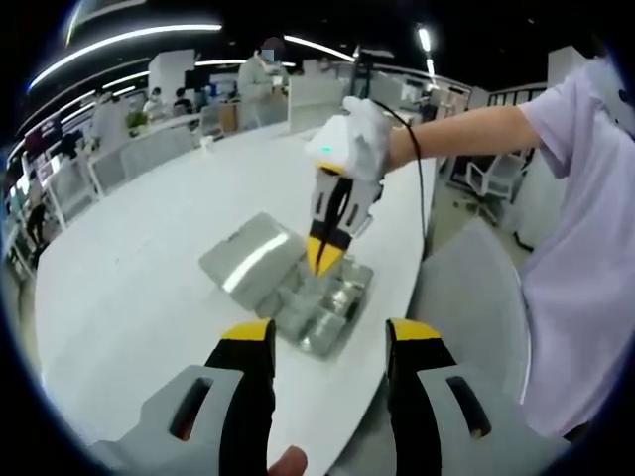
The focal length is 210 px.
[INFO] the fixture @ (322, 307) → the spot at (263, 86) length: 157.0 cm
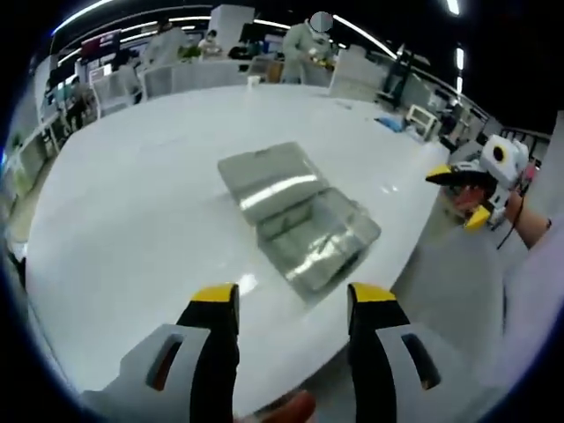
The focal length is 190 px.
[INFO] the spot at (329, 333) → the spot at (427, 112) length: 137.6 cm
